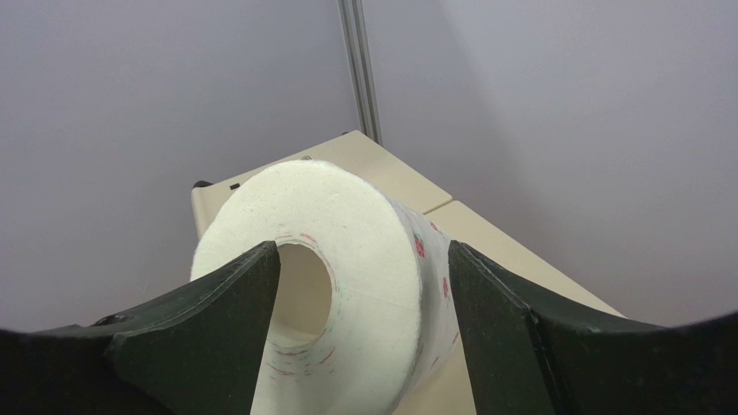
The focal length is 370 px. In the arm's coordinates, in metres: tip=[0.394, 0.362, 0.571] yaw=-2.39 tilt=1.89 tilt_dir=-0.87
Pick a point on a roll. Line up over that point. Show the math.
Roll: pixel (362, 336)
Where the gripper would land: (362, 248)
Error right in the picture ~ -0.003 m
Error up in the picture ~ -0.029 m
Picture right, in the arm's axes = (cos(yaw), sin(yaw)) = (cos(-2.39), sin(-2.39)) = (-0.731, -0.683)
Picture up, in the arm's axes = (-sin(yaw), cos(yaw)) = (0.683, -0.731)
Move = error right * picture right + error up * picture up = -0.003 * (-0.731, -0.683) + (-0.029) * (0.683, -0.731) = (-0.018, 0.023) m
Goal = tip + move = (0.394, 0.362) + (-0.018, 0.023) = (0.376, 0.385) m
Length of the move = sqrt((-0.018)**2 + 0.023**2) = 0.029 m
Lined up to begin with (within 0.02 m)? 0.029 >= 0.02, so no
